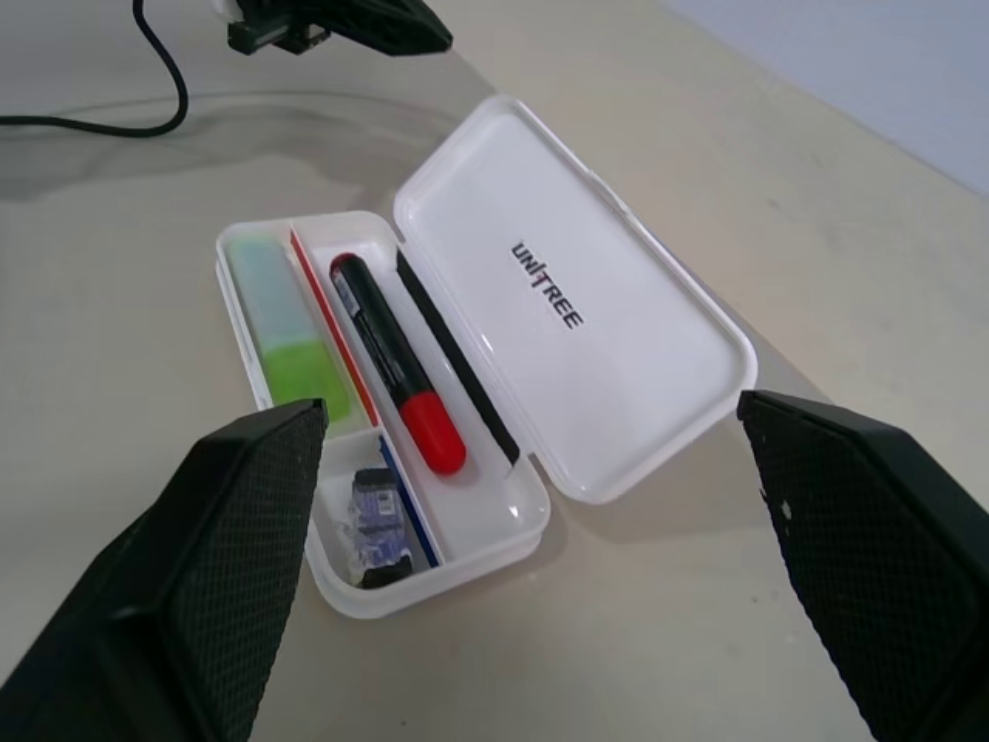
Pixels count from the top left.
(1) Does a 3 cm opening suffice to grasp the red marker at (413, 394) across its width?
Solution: Yes
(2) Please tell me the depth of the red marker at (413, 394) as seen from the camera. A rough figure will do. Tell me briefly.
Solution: The red marker at (413, 394) sits about 25 cm away.
